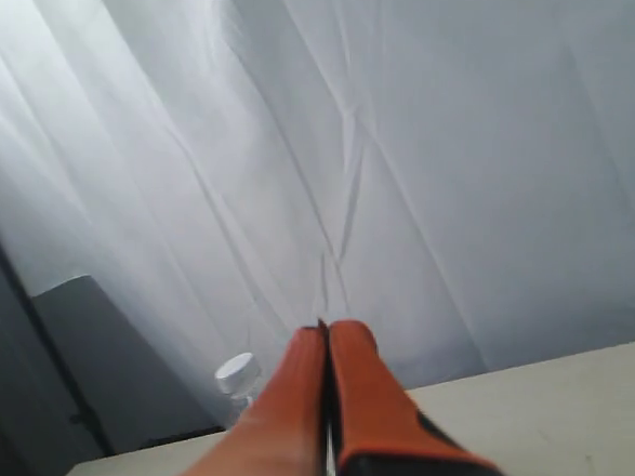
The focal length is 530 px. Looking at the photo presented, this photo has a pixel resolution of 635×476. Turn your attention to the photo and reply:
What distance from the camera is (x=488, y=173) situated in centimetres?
66.7

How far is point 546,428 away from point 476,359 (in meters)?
0.204

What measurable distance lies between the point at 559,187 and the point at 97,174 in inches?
26.97

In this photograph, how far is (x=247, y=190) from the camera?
78.5 centimetres

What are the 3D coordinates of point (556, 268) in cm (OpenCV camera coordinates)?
(30.8, 4.0, 68.9)

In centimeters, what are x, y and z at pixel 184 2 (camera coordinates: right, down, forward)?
(-17.6, -31.2, 70.5)

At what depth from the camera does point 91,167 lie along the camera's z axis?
34.03 inches

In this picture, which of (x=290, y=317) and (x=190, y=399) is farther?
(x=190, y=399)

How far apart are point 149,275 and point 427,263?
0.471m

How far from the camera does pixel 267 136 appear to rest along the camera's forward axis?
741mm

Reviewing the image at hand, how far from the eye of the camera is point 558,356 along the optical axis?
0.737 metres

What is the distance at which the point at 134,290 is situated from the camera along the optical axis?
93.8 cm

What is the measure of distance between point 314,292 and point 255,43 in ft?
1.211

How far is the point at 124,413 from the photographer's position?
3.519 ft

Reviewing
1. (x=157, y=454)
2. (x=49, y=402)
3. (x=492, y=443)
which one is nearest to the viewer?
(x=492, y=443)

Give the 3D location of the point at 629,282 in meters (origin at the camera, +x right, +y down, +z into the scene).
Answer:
(0.388, 0.056, 0.667)

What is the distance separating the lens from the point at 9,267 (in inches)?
39.96

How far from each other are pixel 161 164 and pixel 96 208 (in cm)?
16.2

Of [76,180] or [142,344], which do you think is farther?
[142,344]

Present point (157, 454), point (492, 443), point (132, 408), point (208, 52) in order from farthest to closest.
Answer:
point (132, 408) > point (157, 454) > point (208, 52) > point (492, 443)

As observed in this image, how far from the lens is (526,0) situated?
0.583m

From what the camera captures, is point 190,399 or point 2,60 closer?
point 2,60

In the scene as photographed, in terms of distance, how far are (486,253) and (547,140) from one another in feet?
0.546
